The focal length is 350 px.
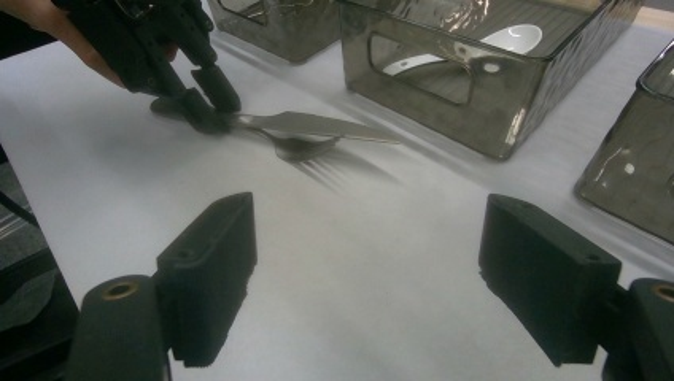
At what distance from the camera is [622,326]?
63 millimetres

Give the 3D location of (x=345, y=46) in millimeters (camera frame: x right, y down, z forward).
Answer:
(7, -113, 270)

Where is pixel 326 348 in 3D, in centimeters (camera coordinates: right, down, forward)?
(-0.5, 7.7, 16.7)

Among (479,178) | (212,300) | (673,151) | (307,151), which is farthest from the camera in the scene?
(307,151)

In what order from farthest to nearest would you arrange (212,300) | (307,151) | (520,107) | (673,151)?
(307,151) → (520,107) → (673,151) → (212,300)

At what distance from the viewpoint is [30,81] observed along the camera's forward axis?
357mm

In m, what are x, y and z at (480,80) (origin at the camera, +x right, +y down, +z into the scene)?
(0.085, -0.065, 0.202)

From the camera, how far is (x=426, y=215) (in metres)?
0.212

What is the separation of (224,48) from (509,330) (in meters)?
0.365

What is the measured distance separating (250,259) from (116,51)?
0.616ft

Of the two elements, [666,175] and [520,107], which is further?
[520,107]

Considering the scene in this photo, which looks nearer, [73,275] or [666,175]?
[666,175]

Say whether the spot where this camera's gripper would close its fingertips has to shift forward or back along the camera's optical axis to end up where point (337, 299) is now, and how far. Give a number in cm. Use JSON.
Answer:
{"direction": "forward", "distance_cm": 7.0}

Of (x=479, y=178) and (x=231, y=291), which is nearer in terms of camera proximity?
(x=231, y=291)

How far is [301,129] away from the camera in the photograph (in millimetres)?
247

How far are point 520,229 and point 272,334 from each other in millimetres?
134

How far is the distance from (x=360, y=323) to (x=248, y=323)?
0.188 ft

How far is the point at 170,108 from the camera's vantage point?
30.6 cm

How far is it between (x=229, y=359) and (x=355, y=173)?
135mm

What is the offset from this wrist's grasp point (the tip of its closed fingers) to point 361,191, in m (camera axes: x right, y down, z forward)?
(0.008, -0.006, 0.116)

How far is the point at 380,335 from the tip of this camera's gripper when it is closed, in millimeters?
87

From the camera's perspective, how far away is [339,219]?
8.46 inches

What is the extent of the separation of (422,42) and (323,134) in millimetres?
86

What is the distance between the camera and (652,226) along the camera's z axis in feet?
0.603

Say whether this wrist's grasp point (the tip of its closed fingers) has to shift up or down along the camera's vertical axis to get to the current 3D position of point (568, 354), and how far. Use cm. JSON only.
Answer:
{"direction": "down", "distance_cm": 2.8}

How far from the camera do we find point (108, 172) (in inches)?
10.30

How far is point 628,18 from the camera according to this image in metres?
0.296
